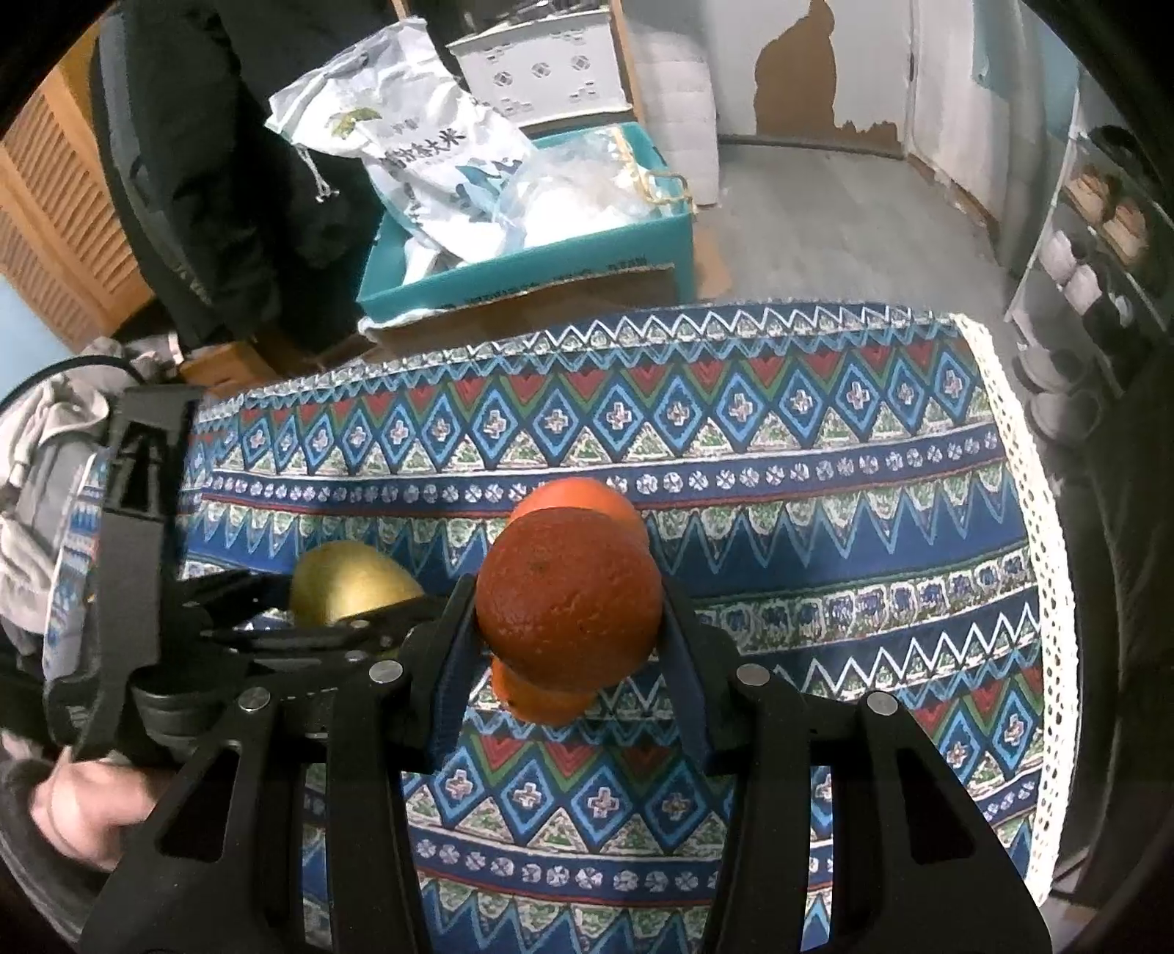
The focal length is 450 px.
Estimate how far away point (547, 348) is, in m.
0.272
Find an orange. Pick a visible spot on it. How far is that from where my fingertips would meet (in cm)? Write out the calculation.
Where the fingertips would meet: at (571, 599), depth: about 12.9 cm
Orange: at (569, 597), depth: about 8.9 cm
Ahead = object depth - fingertip depth = 8.9 - 12.9 = -4.0 cm
Right of the fingertips: about -0.1 cm
Down from the fingertips: about -1.2 cm
Distance = sqrt(ahead^2 + right^2 + down^2) = sqrt((-4.0)^2 + (-0.1)^2 + (-1.2)^2) = 4.2 cm
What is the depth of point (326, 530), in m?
0.274
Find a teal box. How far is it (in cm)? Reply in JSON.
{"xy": [662, 240], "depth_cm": 38.2}
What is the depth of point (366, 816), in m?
0.044
